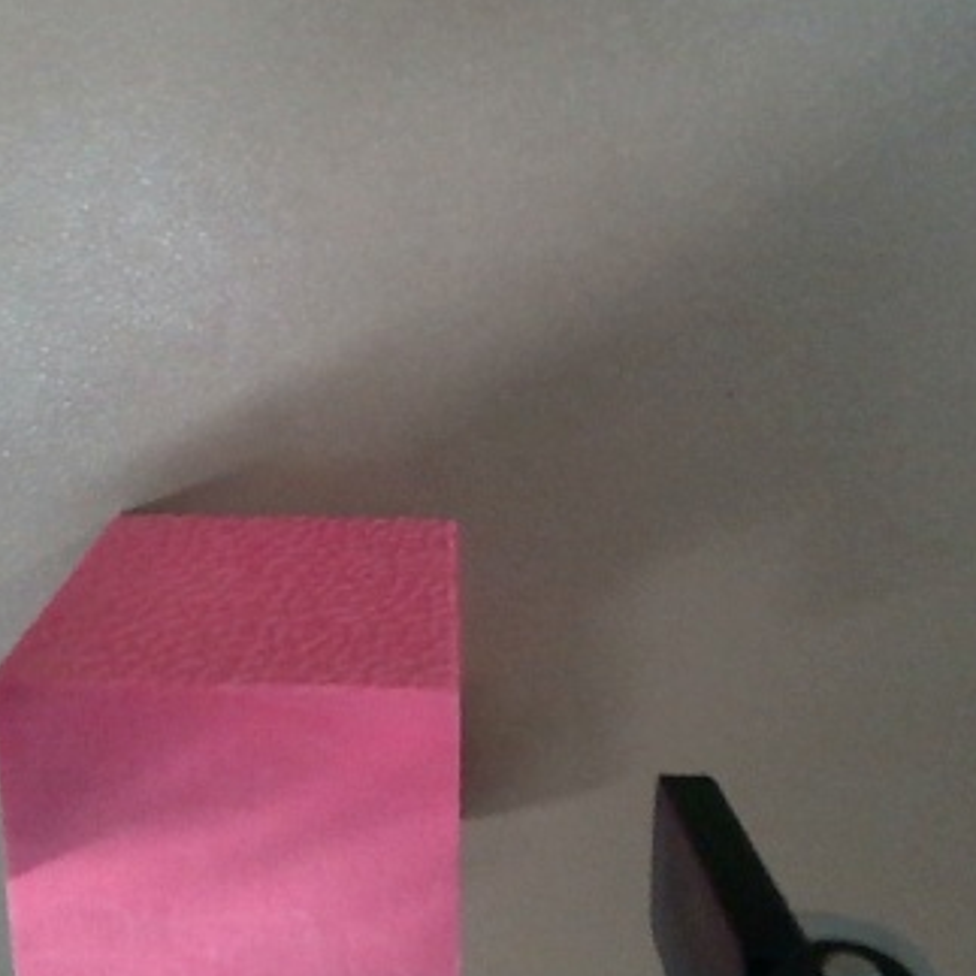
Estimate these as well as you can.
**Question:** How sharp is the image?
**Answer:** It is somewhat soft and grainy, with fine detail blurred.

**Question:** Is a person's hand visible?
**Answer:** No, none is visible.

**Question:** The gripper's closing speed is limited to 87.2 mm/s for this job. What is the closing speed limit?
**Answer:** 87.2 mm/s

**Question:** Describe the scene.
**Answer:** A pink block with a textured face sits at the lower left on a plain greyish surface, casting a soft shadow. A dark gripper part reaches in from the bottom right. The rest of the surface is empty.

**Question:** How far away does the crimson cube at (240, 832) sit from the point where this was shot? Round it.
**Answer:** Approximately 15 cm.

